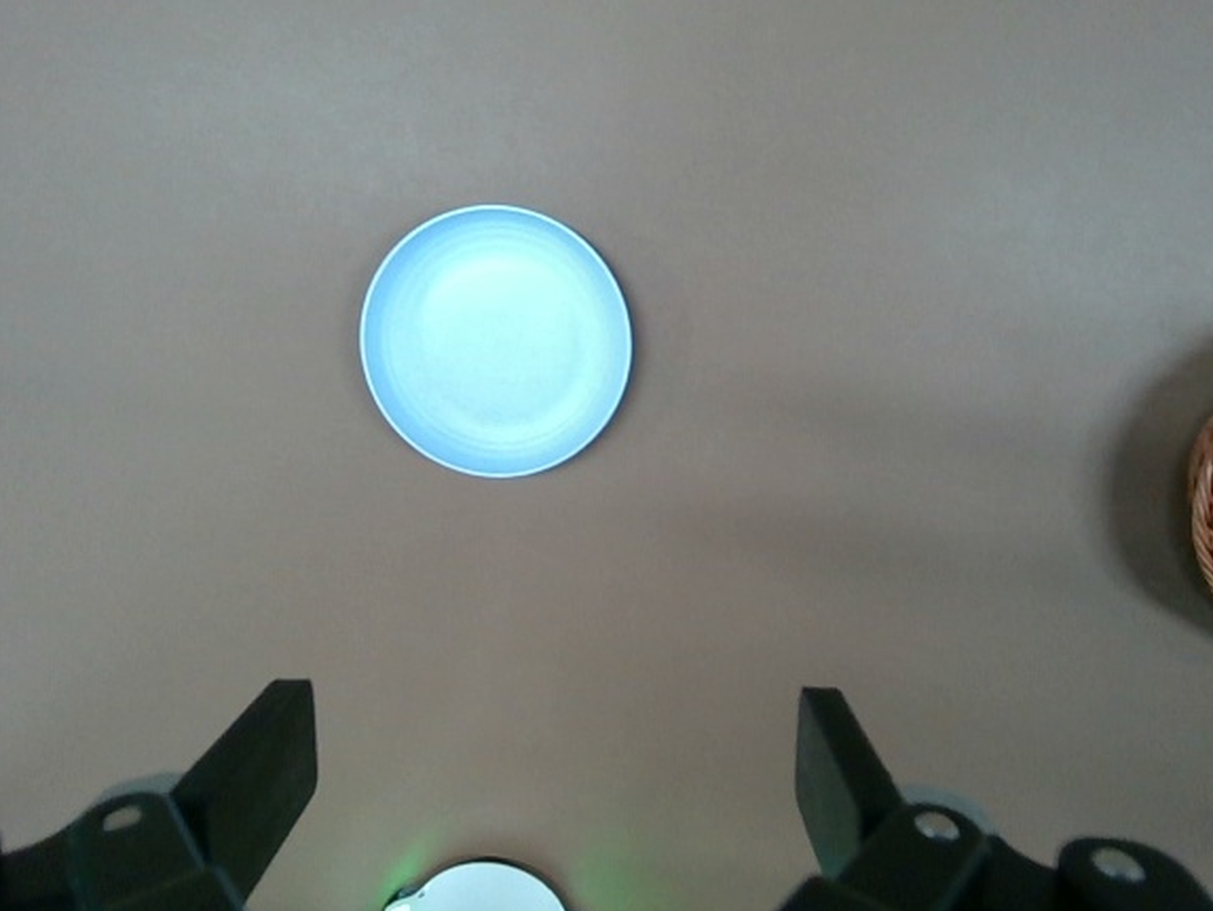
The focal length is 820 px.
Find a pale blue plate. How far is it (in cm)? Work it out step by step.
Location: (497, 326)
Edges: (398, 244), (592, 438)
Size in pixels = √((592 − 398)² + (438 − 244)²) = 274 px
Real size ≈ 20.0 cm
Depth = focal length × real size ÷ size in pixels = 820 × 20.0 ÷ 274 = 59.9 cm
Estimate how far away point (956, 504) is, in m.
0.64
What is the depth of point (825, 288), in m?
0.61
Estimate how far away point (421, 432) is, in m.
0.62
